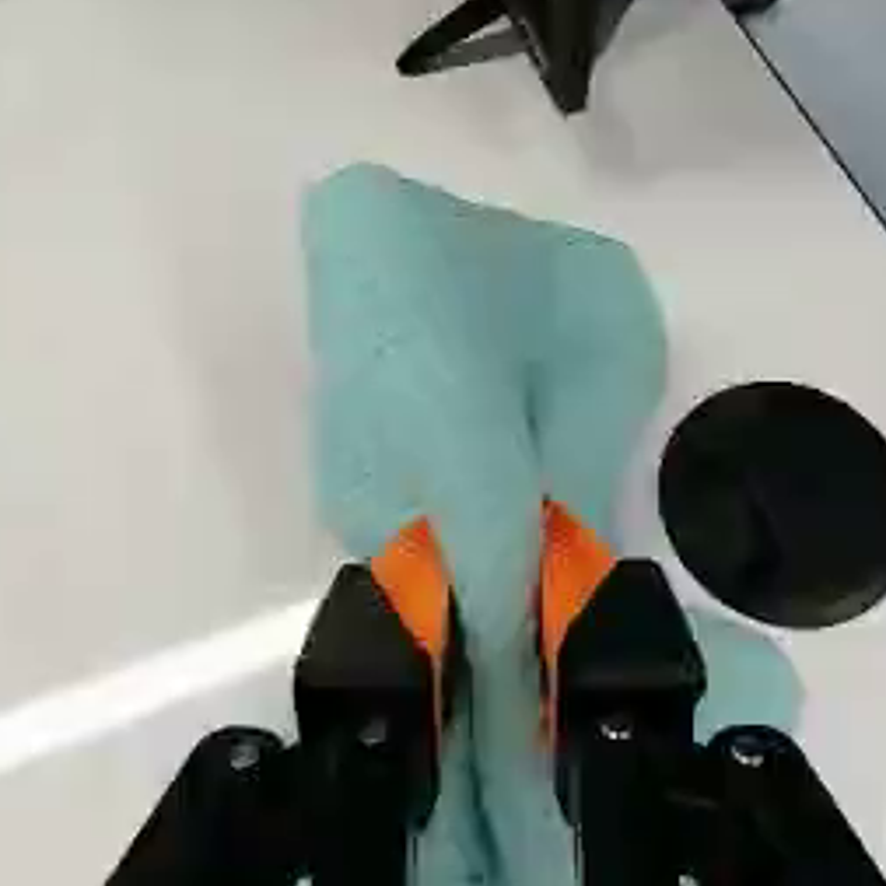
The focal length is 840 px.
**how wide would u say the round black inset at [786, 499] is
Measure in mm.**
Best guess: 89 millimetres.

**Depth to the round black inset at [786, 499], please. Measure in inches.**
Around 11.6 inches.

